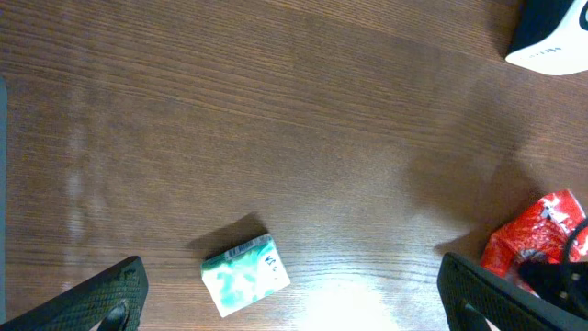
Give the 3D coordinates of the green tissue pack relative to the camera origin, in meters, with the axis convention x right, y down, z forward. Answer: [-0.048, 0.101, 0.282]
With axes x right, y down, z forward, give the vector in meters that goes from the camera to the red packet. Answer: [0.282, 0.086, 0.351]
